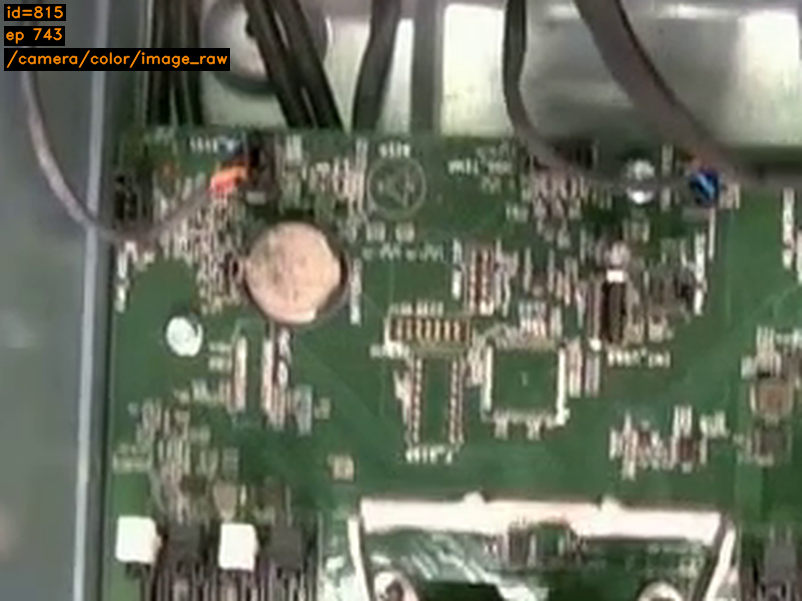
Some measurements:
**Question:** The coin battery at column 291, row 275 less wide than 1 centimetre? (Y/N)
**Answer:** N.

